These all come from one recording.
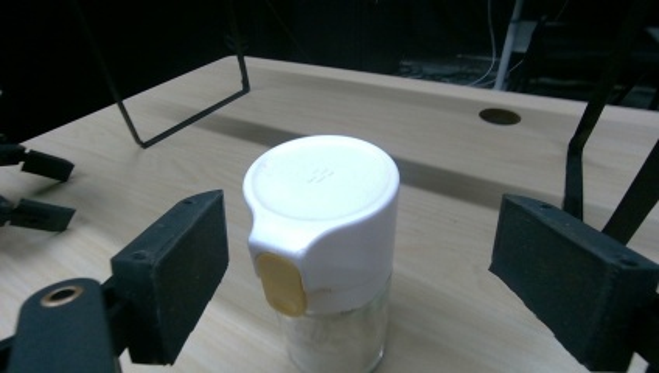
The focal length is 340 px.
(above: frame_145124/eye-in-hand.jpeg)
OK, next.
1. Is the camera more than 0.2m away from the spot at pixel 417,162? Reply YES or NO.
YES
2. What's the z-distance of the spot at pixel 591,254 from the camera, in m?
0.070
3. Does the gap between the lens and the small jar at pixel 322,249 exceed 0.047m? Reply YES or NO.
YES
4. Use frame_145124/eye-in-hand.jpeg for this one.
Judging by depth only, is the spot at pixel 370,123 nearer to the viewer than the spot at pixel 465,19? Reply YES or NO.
YES
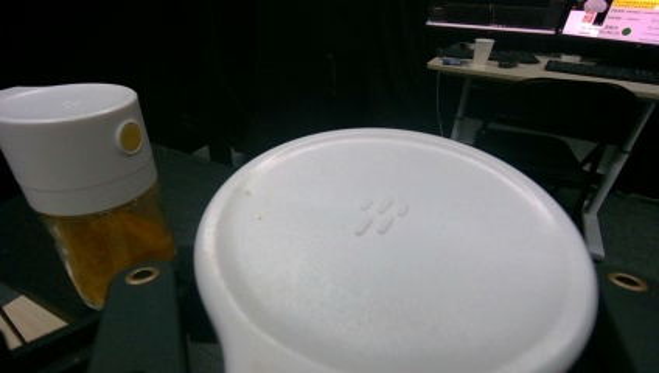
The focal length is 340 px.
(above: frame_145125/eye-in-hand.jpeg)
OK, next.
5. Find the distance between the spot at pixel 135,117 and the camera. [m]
0.154
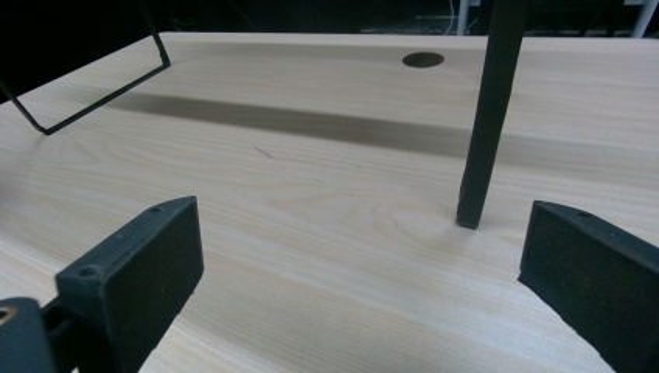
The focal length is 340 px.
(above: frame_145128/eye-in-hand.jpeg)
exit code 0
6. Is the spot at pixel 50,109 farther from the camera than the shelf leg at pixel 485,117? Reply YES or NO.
YES
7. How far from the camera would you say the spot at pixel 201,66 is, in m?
0.462
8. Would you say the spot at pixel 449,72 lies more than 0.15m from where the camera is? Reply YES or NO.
YES
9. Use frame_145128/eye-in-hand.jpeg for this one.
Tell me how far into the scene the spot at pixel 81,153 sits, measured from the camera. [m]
0.325
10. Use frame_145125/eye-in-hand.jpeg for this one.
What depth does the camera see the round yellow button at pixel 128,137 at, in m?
0.151
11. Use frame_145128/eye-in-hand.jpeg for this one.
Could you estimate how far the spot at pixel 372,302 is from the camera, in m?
0.178
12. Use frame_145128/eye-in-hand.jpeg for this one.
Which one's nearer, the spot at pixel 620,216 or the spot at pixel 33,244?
spot at pixel 620,216
